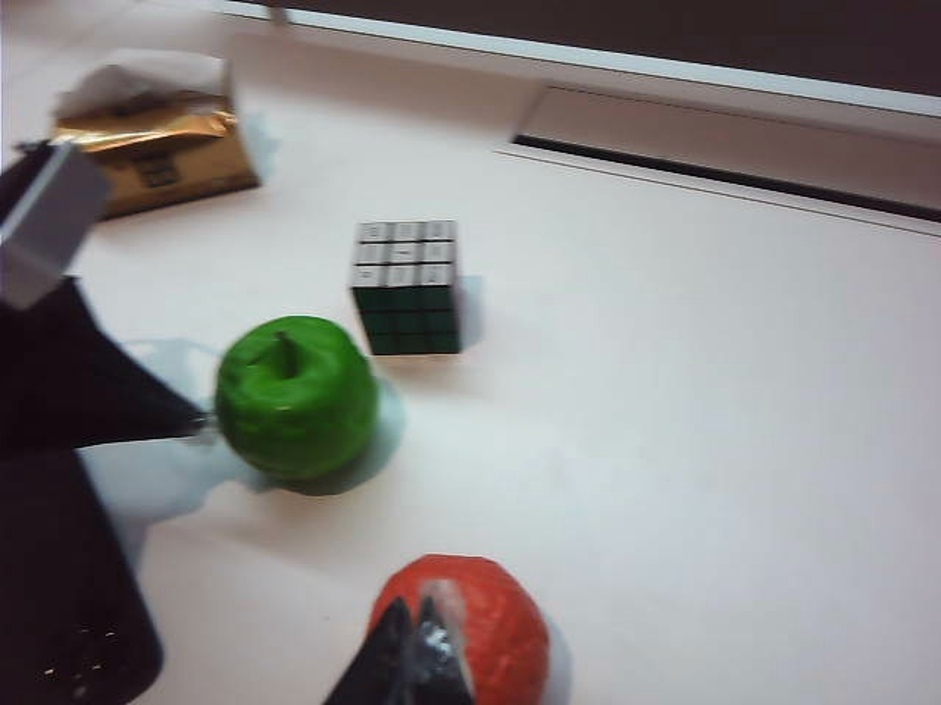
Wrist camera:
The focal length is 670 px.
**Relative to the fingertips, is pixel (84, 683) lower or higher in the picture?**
lower

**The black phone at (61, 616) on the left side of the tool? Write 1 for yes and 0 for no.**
1

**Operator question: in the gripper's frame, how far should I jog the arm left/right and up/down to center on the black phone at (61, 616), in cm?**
18.6 to the left; 18.3 down

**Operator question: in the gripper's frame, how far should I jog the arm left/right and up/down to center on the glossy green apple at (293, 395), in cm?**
8.0 to the left; 9.7 down

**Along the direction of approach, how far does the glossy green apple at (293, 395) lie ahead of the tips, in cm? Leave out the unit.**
18.7

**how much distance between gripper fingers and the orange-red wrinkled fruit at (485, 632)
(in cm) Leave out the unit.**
15.3

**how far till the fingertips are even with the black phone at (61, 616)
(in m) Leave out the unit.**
0.132

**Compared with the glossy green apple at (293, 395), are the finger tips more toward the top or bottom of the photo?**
bottom

